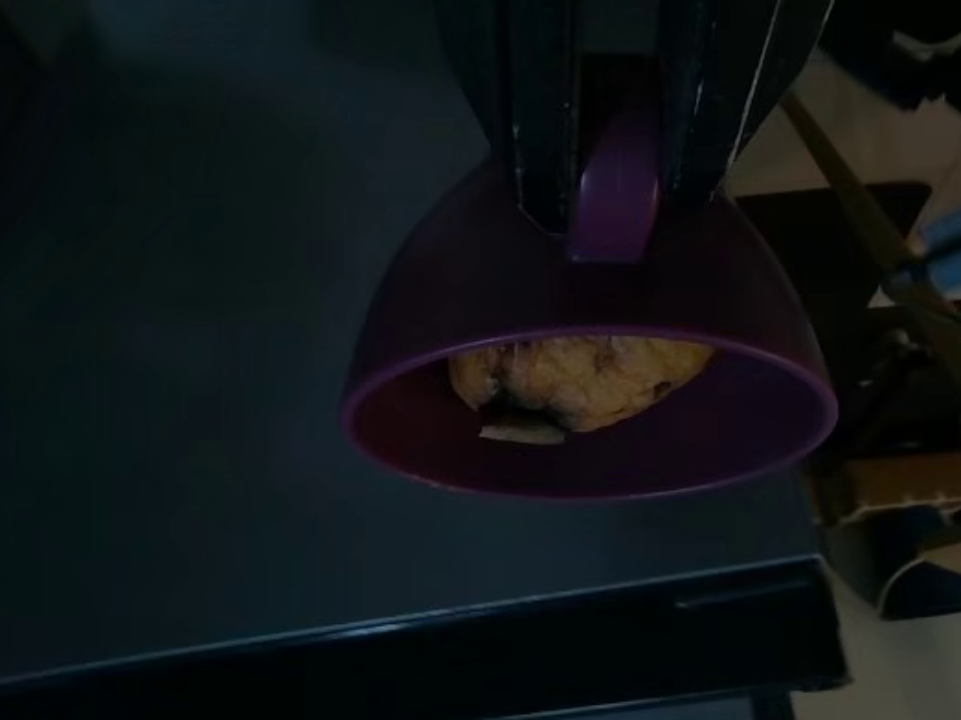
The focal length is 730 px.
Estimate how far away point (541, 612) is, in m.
0.284
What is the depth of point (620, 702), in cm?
26.3
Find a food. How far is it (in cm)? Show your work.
Pixel: (576, 384)
Edges: (466, 403), (703, 367)
Apparent span = sqrt((703 - 466)**2 + (403 - 367)**2) = 240 px
Actual span ~ 5.2 cm
Distance = focal length * actual span / apparent span = 730 * 5.2 / 240 = 15.8 cm
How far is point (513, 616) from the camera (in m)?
0.285
